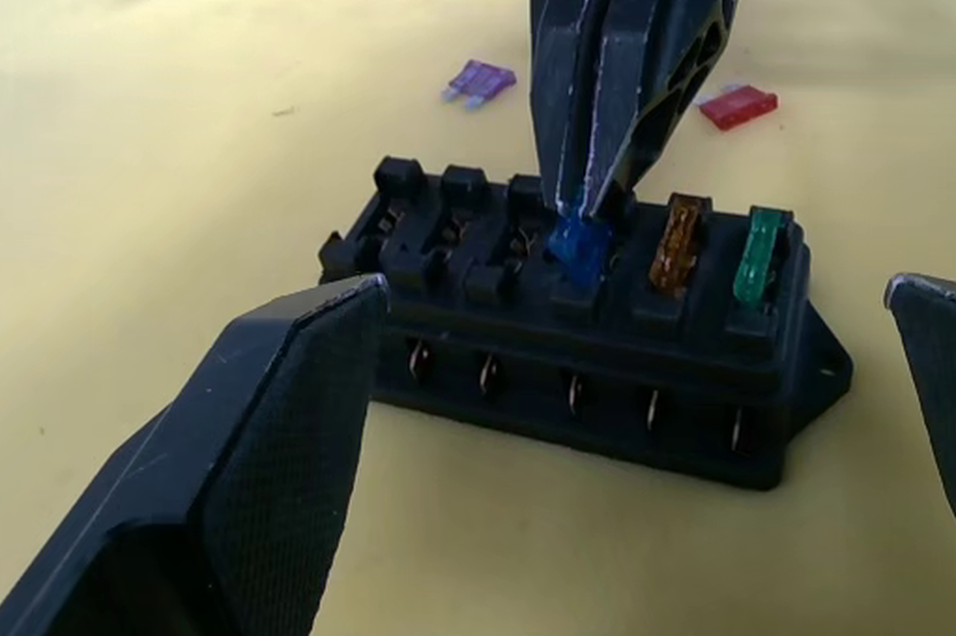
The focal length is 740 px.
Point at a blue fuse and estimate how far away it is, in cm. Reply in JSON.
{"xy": [575, 249], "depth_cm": 13.3}
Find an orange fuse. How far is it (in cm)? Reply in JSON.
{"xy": [678, 242], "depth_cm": 13.0}
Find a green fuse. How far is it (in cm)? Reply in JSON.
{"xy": [762, 253], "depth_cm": 12.6}
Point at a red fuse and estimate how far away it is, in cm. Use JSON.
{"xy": [738, 105], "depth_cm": 21.9}
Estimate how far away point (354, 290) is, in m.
0.092
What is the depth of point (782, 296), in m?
0.127
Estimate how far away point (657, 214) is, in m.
0.143
